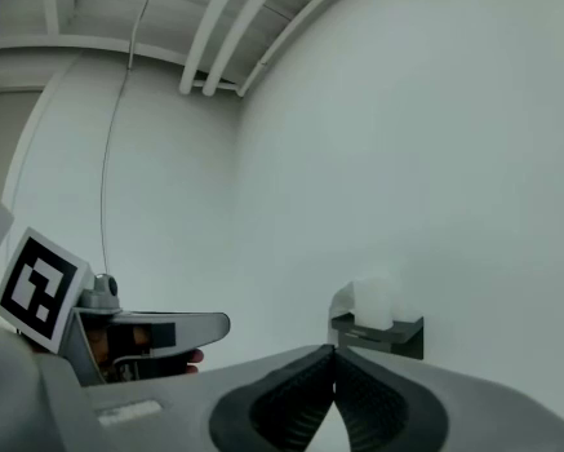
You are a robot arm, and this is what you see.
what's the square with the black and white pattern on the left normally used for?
it's normally used as a marker so a camera can track position and orientation.

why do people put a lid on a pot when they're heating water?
the lid traps heat and steam so the water boils faster.

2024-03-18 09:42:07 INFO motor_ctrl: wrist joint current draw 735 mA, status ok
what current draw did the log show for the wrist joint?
735 mA

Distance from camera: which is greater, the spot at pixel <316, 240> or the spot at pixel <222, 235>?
Looks like the spot at pixel <222, 235>.

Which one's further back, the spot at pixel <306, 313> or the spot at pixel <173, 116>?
The farther one is the spot at pixel <173, 116>.

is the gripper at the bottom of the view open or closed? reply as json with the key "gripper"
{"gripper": "closed"}

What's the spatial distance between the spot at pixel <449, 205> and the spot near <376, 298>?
241 mm or so.

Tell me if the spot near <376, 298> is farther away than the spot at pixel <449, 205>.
Yep

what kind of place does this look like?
it looks like an indoor room with plain pale walls and pipes up by the ceiling.

